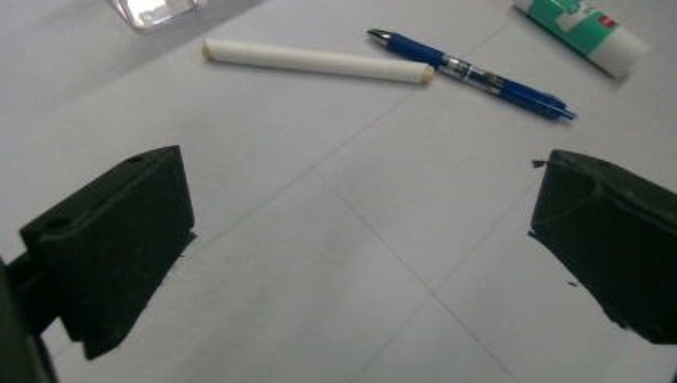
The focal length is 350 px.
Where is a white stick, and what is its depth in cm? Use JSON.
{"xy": [318, 63], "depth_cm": 21.9}
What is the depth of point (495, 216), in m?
0.196
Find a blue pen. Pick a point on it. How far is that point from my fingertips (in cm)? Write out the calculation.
Where the fingertips would meet: at (354, 176), depth ≈ 10.8 cm
Blue pen: at (470, 74), depth ≈ 22.8 cm
Forward = object depth − fingertip depth = 22.8 − 10.8 = 12.0 cm
Right of the fingertips ≈ 8.2 cm
Down from the fingertips ≈ -7.3 cm
Total distance = √(forward² + right² + down²) = √(12.0² + 8.2² + (-7.3)²) = 16.3 cm
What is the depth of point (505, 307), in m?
0.175
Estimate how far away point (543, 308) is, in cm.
17.7
